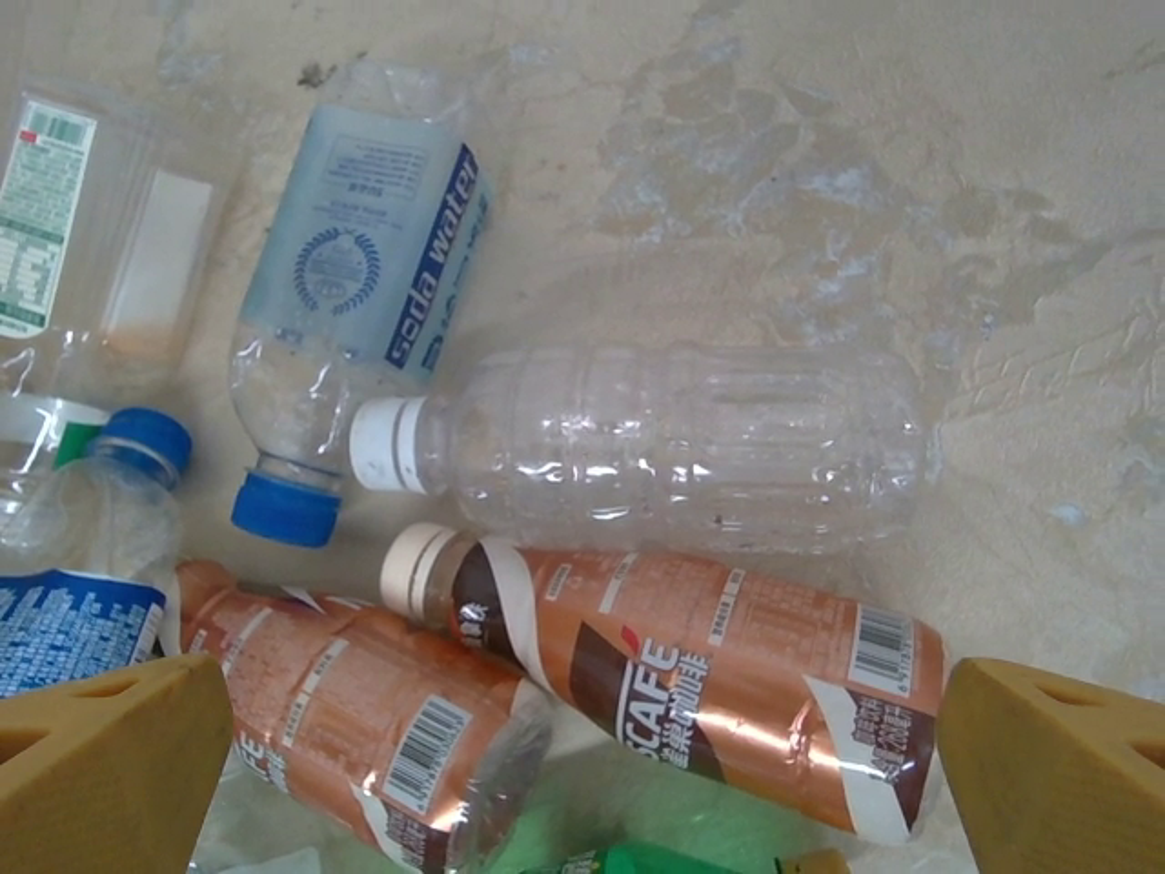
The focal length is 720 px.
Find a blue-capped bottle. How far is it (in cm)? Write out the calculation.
Pixel: (377, 223)
Opposite edges: (271, 537), (428, 72)
Size in pixels = √((428 − 271)² + (537 − 72)²) = 491 px
Actual size ≈ 16.2 cm
Depth = focal length × actual size / size in pixels = 720 × 16.2 / 491 = 23.8 cm
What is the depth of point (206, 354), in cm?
28.9
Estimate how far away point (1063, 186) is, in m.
0.24
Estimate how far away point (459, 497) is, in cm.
21.1
